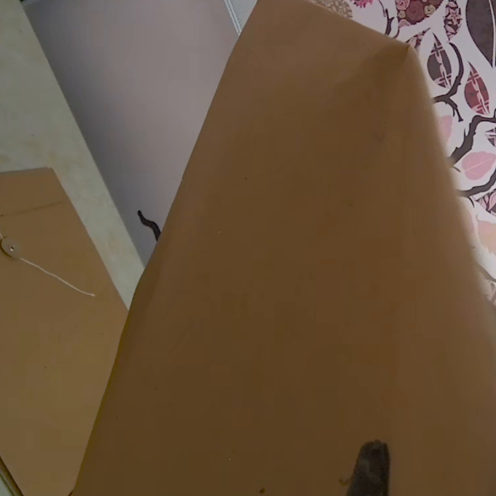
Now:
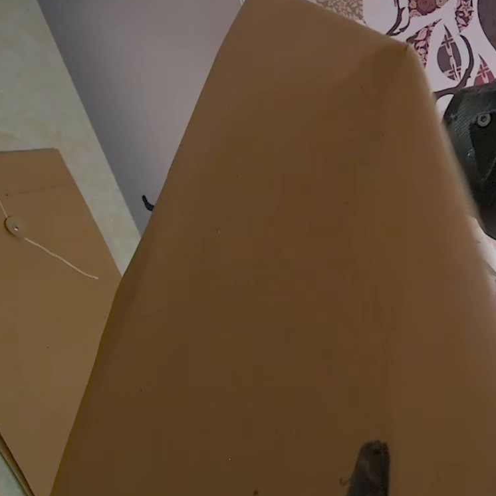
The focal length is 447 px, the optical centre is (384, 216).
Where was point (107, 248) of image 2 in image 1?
[103, 265]
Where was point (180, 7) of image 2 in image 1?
[171, 23]
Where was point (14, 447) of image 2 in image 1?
[13, 468]
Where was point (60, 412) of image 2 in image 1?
[58, 431]
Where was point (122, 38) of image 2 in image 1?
[115, 56]
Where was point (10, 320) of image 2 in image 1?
[7, 341]
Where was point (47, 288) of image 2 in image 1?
[44, 308]
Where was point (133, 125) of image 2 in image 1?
[128, 141]
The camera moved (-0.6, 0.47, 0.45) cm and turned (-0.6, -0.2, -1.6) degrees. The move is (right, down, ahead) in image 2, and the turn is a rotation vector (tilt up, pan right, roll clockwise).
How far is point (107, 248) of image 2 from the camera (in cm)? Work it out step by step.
Same point in image 1: (103, 265)
Lens distortion: small
Corrected for the turn = (103, 265) rotated by (0.6, 0.2, 1.6) degrees = (104, 252)
Shift in y = 252 - 248 = 4 px, too small to triangulate
Estimated depth ≈ 59.9 cm
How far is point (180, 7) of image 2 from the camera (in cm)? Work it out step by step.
Same point in image 1: (171, 23)
Lens distortion: small, but non-square pixels can throw off triangulation
Estimated depth ≈ 70.7 cm
